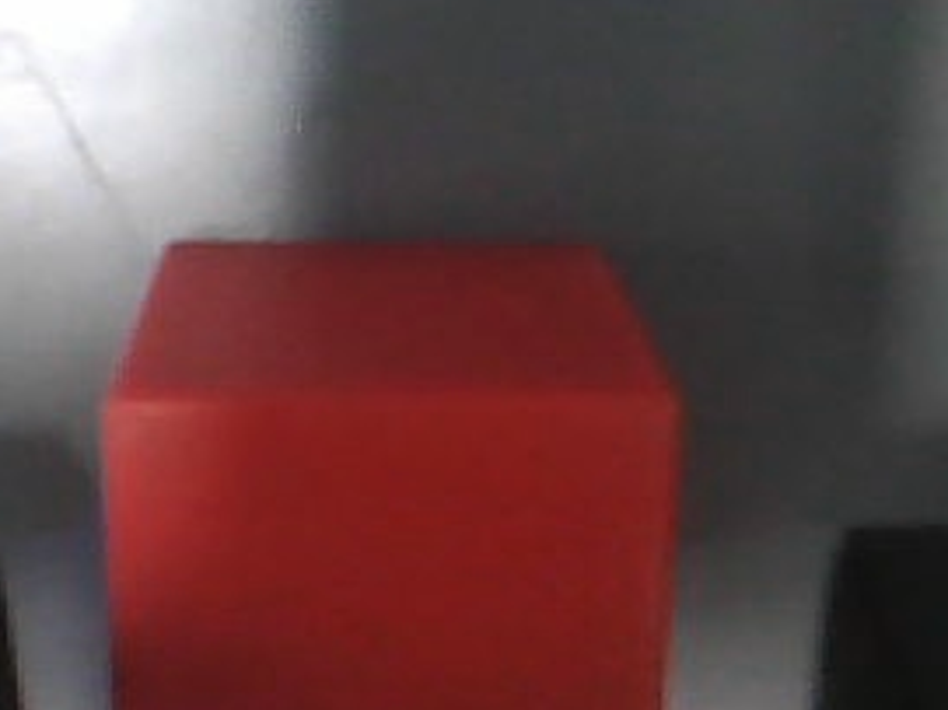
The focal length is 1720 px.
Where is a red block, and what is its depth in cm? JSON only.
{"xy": [393, 456], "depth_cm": 10.7}
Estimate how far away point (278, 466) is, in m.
0.107
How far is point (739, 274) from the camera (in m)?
0.140
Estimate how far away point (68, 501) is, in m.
0.146
